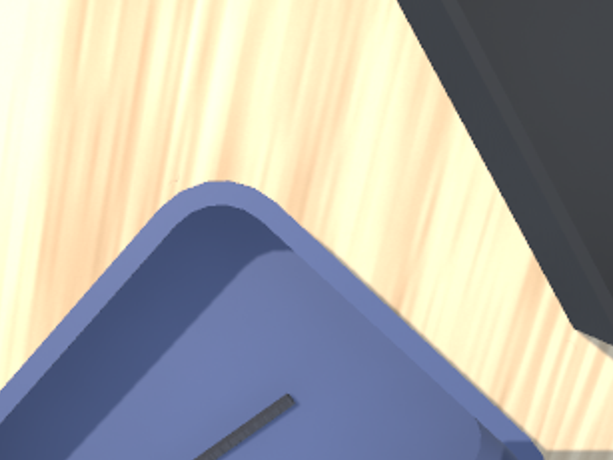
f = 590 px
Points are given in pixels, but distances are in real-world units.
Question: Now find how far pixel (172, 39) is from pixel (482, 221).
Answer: 0.094 metres

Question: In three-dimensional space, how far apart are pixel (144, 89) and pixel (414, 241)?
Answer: 0.082 metres

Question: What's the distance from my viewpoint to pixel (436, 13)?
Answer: 0.144 metres

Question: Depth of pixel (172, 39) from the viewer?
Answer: 0.151 metres

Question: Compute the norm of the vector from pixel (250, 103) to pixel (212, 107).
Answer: 0.010 metres

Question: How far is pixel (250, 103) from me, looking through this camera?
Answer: 0.156 metres

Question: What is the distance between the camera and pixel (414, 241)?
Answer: 0.165 metres

